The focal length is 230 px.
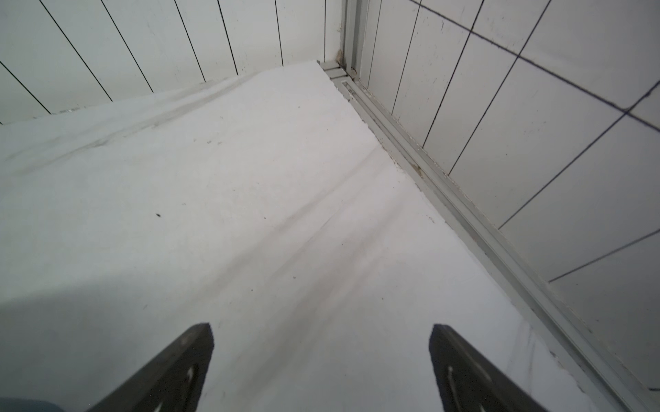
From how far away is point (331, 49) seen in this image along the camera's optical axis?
1.351ft

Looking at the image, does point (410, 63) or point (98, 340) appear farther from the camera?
point (410, 63)

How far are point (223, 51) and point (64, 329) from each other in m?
0.356

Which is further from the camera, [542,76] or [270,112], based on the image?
[270,112]

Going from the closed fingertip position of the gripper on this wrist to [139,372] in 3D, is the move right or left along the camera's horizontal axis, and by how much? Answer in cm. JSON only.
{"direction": "left", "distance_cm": 5.4}

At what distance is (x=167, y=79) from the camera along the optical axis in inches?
13.63

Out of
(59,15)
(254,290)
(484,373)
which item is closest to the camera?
(484,373)

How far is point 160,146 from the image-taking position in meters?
0.265

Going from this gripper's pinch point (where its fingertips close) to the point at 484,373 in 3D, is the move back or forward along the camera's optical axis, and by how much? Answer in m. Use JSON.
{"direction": "back", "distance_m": 0.026}

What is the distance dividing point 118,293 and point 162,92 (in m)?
0.302

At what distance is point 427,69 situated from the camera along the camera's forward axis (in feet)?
0.939

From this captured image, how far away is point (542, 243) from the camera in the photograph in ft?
0.729

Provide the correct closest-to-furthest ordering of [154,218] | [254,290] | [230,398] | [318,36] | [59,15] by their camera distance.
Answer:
[230,398]
[254,290]
[154,218]
[59,15]
[318,36]

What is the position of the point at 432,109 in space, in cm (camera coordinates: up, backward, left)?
(11.5, -29.5, -13.9)

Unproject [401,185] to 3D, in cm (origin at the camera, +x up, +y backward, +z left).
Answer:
(1.9, -23.4, -8.0)

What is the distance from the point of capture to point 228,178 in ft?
0.771

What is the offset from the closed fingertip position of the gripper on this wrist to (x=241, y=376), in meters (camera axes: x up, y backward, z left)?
(-0.046, -0.045, 0.050)

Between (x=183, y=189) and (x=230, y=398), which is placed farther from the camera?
(x=183, y=189)

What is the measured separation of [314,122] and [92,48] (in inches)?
11.74

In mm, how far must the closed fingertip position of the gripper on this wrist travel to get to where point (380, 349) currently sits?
73

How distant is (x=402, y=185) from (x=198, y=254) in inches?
7.72

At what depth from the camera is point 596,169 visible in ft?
0.555

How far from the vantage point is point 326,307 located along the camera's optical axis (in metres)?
0.163

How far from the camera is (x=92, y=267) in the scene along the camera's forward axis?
0.182 meters

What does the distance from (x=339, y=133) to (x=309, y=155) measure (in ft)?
0.171

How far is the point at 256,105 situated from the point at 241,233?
188mm

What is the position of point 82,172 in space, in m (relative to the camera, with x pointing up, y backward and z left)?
(0.033, -0.242, 0.253)
